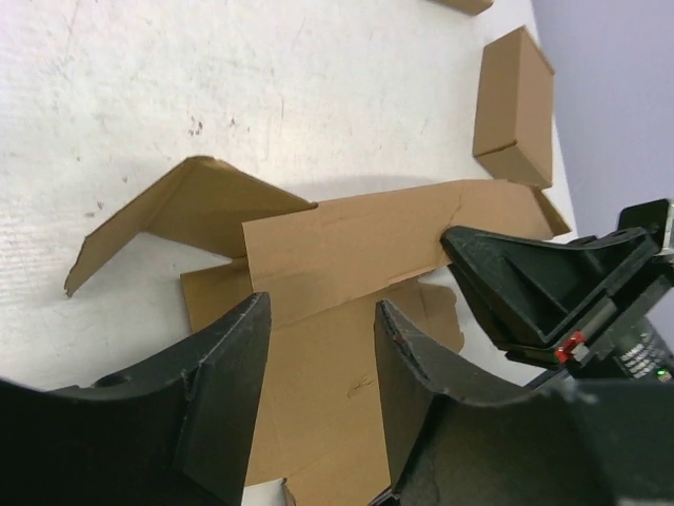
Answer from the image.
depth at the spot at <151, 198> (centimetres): 17
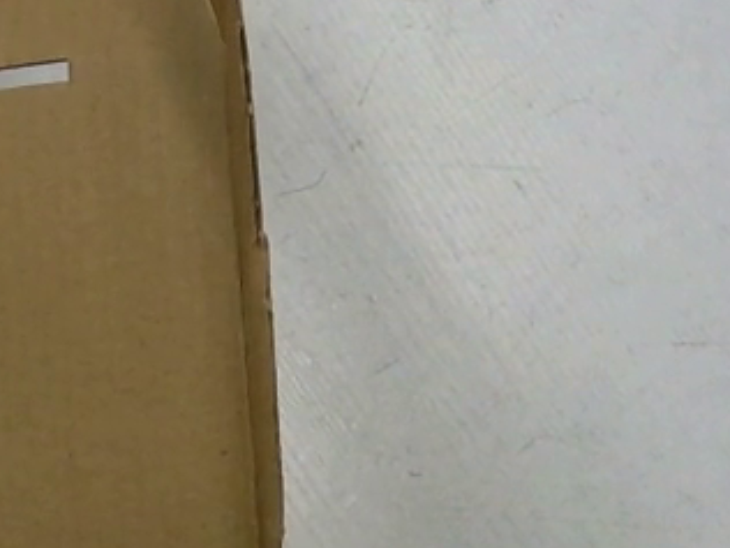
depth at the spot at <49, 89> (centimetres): 16
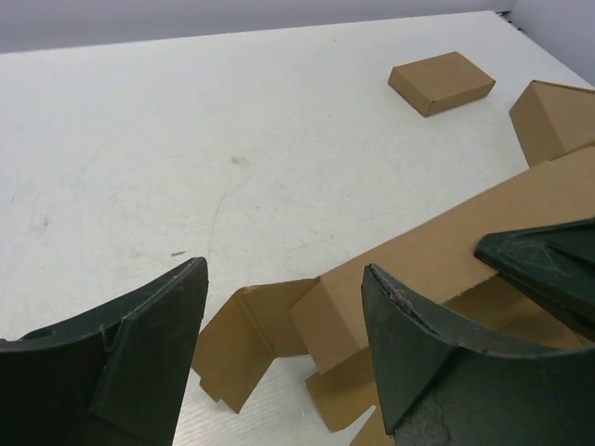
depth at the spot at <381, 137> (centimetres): 46
